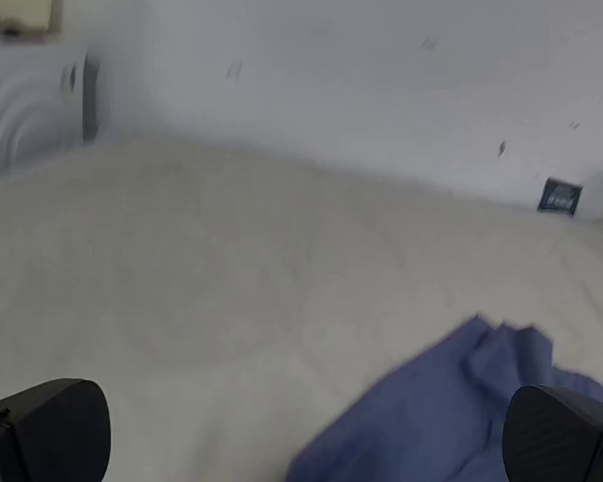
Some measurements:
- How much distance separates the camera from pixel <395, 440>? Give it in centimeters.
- about 31.4cm
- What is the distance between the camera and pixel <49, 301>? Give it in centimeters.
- about 39.7cm
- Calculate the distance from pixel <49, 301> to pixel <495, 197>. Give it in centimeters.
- about 132.8cm
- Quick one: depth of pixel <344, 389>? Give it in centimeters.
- about 37.0cm
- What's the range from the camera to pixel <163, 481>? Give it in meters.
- about 0.250m
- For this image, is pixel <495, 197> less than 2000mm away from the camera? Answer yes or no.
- yes
